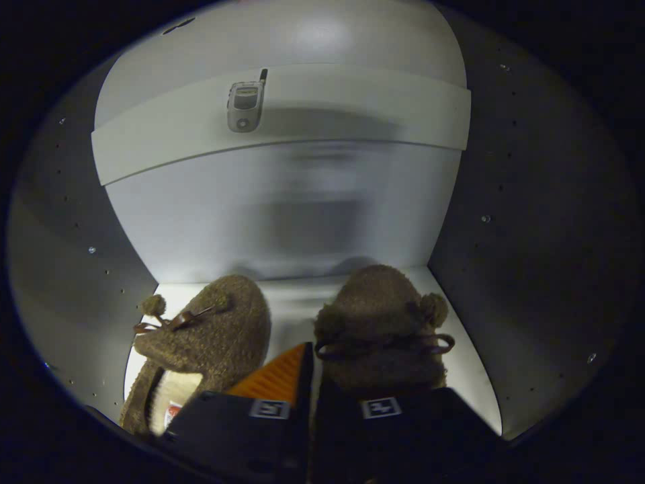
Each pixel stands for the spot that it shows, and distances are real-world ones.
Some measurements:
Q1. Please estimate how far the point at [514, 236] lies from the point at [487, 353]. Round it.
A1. Around 11cm, point to point.

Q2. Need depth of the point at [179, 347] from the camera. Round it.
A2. The depth is 11cm.

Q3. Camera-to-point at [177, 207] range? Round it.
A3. I'd estimate 16cm.

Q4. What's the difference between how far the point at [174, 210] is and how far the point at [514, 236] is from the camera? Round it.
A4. About 6cm.

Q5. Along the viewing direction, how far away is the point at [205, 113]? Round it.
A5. Looks like 11cm.

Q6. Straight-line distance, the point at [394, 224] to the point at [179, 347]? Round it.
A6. roughly 21cm

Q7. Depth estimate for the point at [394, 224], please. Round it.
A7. Depth: 19cm.

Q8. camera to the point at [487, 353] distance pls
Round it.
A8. I'd estimate 12cm.

